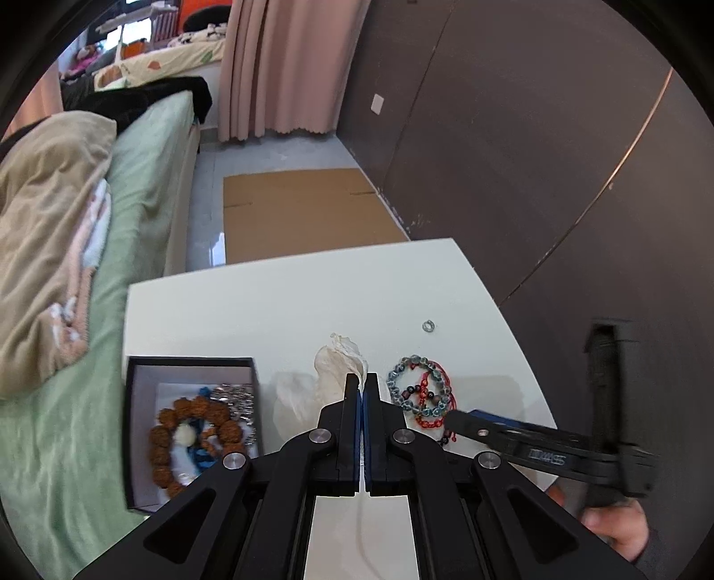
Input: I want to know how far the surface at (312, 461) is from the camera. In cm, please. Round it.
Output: Roughly 7 centimeters.
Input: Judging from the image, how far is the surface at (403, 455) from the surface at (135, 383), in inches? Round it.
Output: I'd say 8 inches.
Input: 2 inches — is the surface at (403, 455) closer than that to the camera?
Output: no
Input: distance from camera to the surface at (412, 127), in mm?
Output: Roughly 867 millimeters.
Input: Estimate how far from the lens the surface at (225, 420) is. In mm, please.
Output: 177 millimeters from the camera.
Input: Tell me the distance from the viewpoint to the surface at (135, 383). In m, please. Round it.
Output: 0.15 meters.
